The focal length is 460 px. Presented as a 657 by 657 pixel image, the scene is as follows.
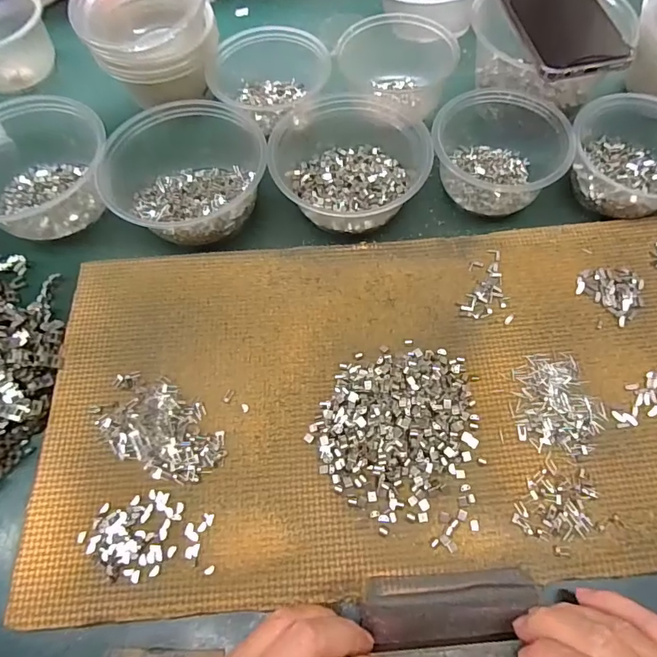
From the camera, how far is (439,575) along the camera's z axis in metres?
0.286

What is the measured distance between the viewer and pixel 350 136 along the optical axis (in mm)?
436

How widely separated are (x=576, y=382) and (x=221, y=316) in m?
0.277

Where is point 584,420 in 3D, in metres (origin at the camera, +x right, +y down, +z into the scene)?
(0.182, 0.065, 0.318)

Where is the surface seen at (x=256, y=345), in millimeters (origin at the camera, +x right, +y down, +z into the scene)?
(-55, 13, 364)

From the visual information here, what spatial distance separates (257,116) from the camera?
0.462 metres

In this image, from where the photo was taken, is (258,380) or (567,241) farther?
(567,241)

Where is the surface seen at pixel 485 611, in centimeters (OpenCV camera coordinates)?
(9.4, 16.8, 27.2)

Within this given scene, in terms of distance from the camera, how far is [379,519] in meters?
0.298

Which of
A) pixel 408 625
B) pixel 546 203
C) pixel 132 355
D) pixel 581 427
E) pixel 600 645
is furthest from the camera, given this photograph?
pixel 546 203

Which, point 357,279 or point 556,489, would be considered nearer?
point 556,489

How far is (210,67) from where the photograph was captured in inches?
16.82

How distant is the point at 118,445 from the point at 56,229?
211 millimetres

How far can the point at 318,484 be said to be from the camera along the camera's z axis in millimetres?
313

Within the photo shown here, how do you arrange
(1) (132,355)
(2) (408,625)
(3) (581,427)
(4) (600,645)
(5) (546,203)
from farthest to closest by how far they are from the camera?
(5) (546,203) > (1) (132,355) > (3) (581,427) > (2) (408,625) > (4) (600,645)

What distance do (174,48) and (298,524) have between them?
41.2cm

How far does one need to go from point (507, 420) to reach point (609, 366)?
92 mm

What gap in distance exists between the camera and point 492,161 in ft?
1.368

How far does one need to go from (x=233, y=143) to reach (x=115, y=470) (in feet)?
1.007

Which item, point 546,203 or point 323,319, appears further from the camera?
point 546,203

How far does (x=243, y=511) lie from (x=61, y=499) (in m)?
0.123

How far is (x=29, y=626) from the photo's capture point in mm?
291

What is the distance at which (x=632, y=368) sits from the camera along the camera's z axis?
33.4 centimetres
